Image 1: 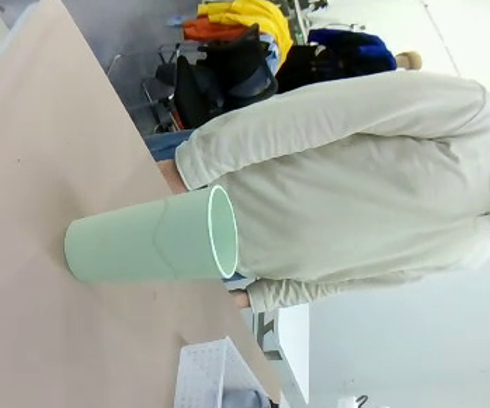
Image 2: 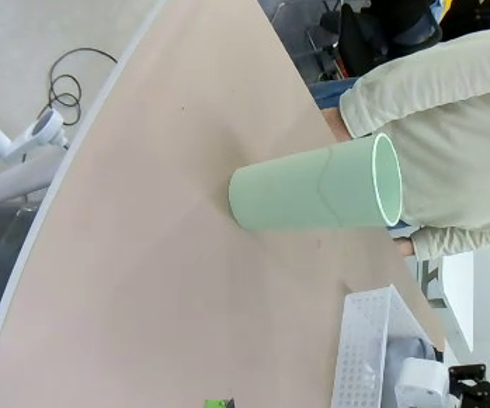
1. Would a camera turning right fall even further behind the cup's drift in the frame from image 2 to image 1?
yes
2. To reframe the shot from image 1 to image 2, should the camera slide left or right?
left
